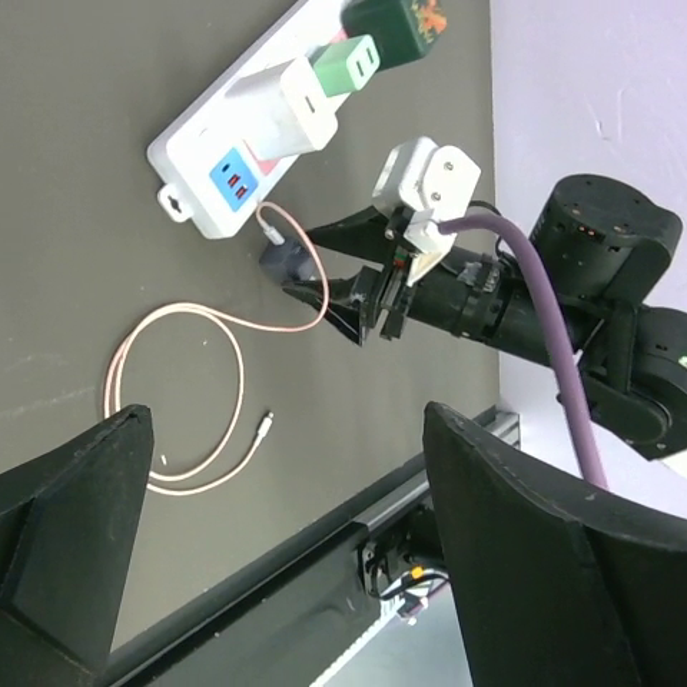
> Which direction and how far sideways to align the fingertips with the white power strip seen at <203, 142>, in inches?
2.2 to the left
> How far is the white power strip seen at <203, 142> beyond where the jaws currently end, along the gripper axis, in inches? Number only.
10.1
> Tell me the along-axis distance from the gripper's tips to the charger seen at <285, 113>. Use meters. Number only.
0.260
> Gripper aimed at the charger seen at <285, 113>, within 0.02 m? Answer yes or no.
no
